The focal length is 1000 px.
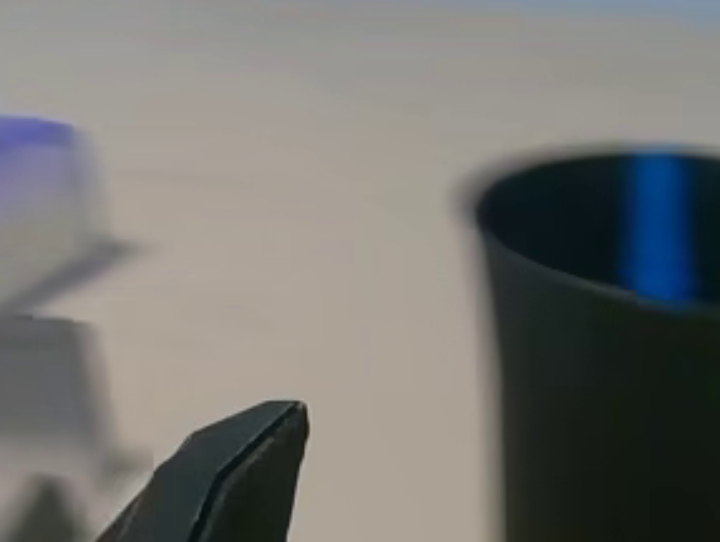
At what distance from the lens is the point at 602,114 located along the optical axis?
0.721 m

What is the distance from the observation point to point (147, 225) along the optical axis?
0.513 meters

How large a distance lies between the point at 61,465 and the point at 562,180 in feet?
0.595

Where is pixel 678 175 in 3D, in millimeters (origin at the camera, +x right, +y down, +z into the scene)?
(69, -21, 211)

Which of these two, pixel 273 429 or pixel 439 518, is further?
pixel 439 518

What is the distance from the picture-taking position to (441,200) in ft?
1.796

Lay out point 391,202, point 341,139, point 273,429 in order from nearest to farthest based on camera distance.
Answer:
point 273,429 < point 391,202 < point 341,139

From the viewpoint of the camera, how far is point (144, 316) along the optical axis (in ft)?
1.365

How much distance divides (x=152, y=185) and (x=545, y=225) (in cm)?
39.6

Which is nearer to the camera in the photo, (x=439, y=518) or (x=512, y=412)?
(x=512, y=412)

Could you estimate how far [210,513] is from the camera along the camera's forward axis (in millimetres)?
95

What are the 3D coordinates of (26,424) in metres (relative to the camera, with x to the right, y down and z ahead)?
(-0.097, 0.046, 0.299)

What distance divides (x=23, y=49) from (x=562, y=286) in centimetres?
86.5

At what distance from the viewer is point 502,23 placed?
1.077 metres

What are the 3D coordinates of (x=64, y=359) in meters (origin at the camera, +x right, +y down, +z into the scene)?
(-0.082, 0.025, 0.287)

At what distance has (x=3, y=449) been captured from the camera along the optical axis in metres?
0.304

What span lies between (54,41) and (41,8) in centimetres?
20.4

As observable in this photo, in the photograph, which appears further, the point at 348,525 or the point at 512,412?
the point at 348,525

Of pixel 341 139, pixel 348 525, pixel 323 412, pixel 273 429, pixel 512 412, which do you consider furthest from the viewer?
pixel 341 139

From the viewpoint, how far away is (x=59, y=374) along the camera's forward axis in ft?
0.949

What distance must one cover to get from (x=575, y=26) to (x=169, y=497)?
1.039 m

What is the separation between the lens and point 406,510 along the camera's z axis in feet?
0.957

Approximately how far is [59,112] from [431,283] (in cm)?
38.7
